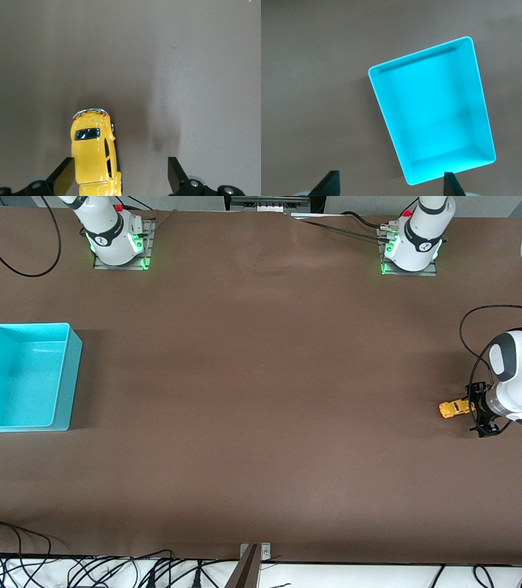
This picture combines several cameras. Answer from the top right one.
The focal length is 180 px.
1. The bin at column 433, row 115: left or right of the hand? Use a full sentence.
With the gripper as reference, the bin at column 433, row 115 sits to the right.
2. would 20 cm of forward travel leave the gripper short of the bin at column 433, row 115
yes
